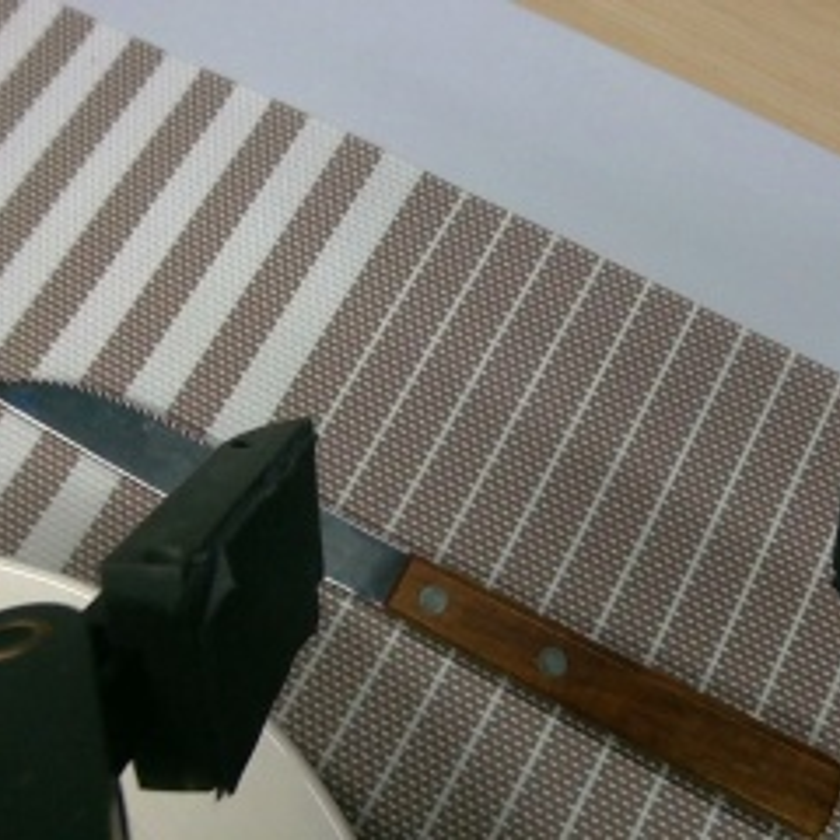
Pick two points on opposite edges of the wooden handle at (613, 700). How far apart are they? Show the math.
Real size ~ 1.4 cm
Endpoints: (601, 725), (632, 663)
Size in pixels = sqrt((632 - 601)**2 + (725 - 663)**2) = 69 px
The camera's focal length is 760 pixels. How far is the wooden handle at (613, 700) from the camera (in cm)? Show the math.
Depth = focal length * real size / size in pixels = 760 * 1.4 / 69 = 15.4 cm
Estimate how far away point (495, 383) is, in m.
0.18
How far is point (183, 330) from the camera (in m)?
0.18
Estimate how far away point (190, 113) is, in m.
0.20
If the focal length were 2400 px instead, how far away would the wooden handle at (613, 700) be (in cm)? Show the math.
Depth = focal length * real size / size in pixels = 2400 * 1.4 / 69 = 48.7 cm
